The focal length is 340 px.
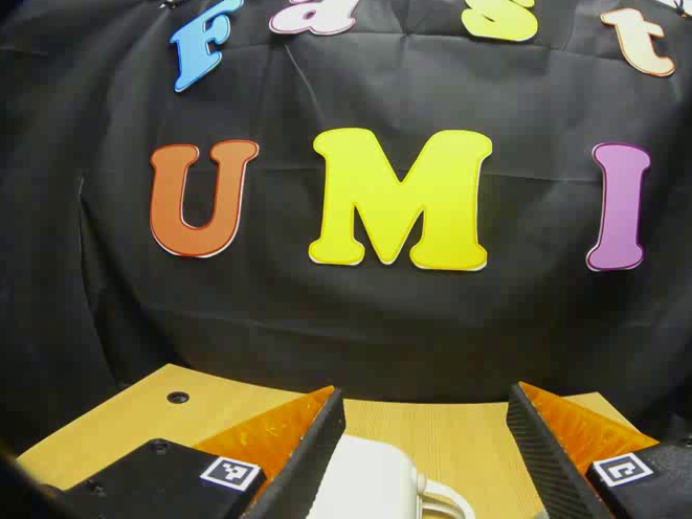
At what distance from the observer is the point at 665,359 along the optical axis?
45.7 cm

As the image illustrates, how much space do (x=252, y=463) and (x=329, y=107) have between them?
0.647 metres

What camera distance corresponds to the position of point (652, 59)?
1.286ft

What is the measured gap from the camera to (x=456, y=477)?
0.373 metres

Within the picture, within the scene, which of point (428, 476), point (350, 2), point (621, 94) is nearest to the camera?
point (428, 476)

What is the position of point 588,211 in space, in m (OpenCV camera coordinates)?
(0.444, -0.101, 0.489)

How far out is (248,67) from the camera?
0.627 m

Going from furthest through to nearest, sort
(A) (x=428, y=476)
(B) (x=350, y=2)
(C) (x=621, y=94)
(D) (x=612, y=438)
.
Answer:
(B) (x=350, y=2), (C) (x=621, y=94), (A) (x=428, y=476), (D) (x=612, y=438)

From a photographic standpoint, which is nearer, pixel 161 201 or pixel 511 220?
pixel 511 220

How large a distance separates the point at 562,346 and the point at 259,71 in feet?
3.039

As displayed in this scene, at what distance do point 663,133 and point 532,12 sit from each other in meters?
0.457

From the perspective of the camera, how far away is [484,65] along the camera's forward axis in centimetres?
51.7

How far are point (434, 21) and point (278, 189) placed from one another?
1.742 feet

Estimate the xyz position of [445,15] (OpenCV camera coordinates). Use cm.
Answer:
(17.2, -61.2, 51.9)

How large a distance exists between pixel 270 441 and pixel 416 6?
84.8 centimetres

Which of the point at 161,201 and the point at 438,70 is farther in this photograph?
the point at 161,201

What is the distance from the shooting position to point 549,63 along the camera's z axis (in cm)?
48.4

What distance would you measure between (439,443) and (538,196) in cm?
52.8

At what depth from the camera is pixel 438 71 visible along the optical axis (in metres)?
0.539

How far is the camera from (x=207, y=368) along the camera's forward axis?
69.4 cm

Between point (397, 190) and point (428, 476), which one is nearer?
point (428, 476)

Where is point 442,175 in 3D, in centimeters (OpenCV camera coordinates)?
(16.5, -17.0, 54.9)

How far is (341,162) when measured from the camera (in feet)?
1.925
